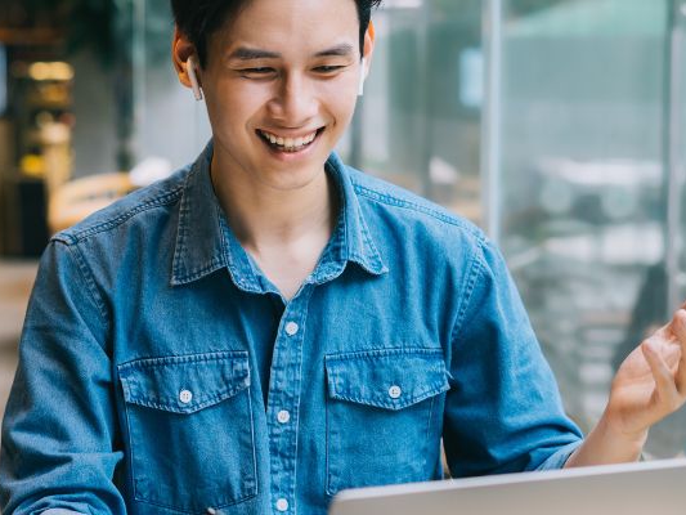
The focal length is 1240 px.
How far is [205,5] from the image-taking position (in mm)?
1201

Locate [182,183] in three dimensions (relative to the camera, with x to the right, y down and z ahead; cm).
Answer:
(-18, -8, 135)

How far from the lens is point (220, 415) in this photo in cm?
127

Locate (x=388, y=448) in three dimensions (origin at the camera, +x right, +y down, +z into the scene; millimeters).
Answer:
(47, 202, 1310)

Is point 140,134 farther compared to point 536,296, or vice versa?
point 140,134

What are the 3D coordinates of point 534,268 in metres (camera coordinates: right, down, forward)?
(0.32, 0.02, 2.08)

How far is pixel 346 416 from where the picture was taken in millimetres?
1297

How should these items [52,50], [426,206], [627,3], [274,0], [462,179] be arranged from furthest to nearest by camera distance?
[52,50], [462,179], [627,3], [426,206], [274,0]

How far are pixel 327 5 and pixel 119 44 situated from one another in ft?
20.1

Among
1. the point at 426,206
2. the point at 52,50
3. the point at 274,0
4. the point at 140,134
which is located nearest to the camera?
the point at 274,0

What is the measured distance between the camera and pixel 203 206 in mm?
1317

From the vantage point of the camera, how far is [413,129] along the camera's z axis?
2475mm

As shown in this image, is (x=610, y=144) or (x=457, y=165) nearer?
(x=610, y=144)

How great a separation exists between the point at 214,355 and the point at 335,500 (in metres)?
0.52

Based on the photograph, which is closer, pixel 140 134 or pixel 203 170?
pixel 203 170

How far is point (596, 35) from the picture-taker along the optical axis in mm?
1910

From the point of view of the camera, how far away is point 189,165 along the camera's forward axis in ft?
4.55

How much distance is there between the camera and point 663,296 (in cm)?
185

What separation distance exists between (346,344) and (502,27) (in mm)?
929

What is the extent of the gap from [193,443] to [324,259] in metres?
0.23

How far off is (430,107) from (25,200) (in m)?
8.53

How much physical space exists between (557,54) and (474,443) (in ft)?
2.71

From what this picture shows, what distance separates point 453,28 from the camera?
227 centimetres
